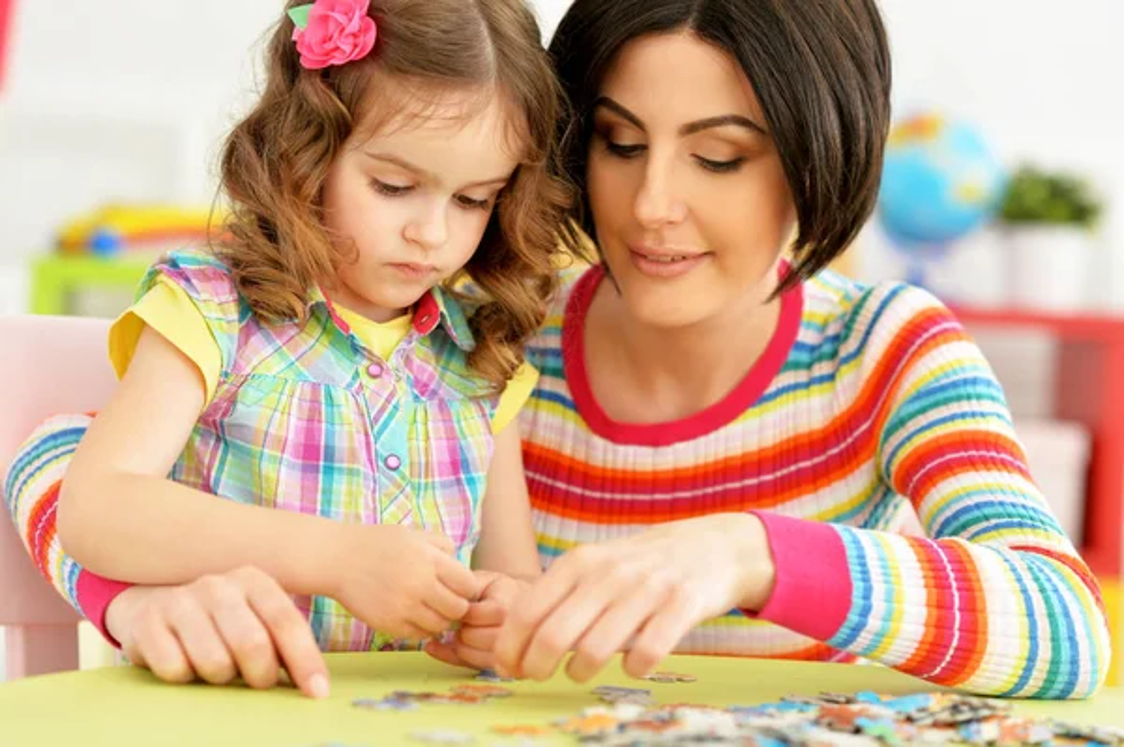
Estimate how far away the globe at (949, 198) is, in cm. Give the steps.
Opposite edges: (923, 111), (923, 285)
Physical size ~ 22.4 cm
Apparent size = 285 - 111 = 174 px
Focal length ~ 2480 px
Depth = focal length * physical size / apparent size = 2480 * 22.4 / 174 = 319.3 cm
